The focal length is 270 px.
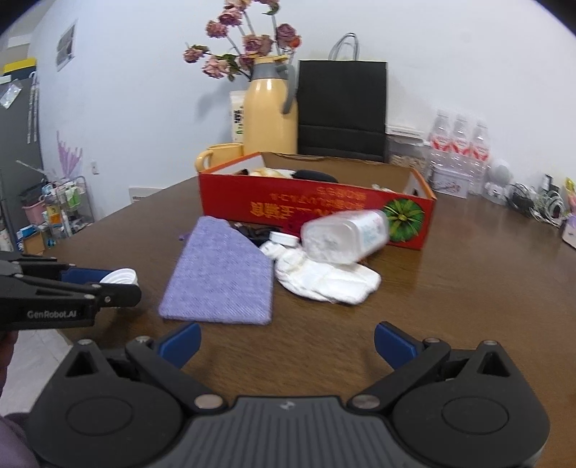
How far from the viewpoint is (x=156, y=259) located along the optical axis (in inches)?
11.67

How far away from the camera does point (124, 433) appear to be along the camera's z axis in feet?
0.126

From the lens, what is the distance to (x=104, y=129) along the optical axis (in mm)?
1114

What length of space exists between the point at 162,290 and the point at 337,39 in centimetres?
83.4

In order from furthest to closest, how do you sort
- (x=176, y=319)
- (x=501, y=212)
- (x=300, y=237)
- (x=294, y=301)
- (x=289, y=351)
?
(x=501, y=212) > (x=300, y=237) > (x=294, y=301) > (x=176, y=319) > (x=289, y=351)

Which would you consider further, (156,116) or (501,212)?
(156,116)

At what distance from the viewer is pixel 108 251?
1.038 ft

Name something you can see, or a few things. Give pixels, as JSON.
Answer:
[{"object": "red cardboard box", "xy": [313, 212]}]

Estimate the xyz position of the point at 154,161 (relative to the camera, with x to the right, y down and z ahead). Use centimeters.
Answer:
(-62.5, -46.1, 108.1)

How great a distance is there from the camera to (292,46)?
1.586 feet

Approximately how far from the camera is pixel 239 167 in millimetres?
472

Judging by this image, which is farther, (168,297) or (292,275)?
(292,275)

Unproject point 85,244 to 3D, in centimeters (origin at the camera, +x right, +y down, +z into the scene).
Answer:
(-32.1, -2.4, 33.4)

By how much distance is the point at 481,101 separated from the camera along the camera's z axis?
52.5 centimetres

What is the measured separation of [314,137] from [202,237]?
1.787 ft

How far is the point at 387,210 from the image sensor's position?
0.306 metres

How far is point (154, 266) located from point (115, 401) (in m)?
0.263

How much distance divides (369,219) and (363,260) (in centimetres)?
5.6
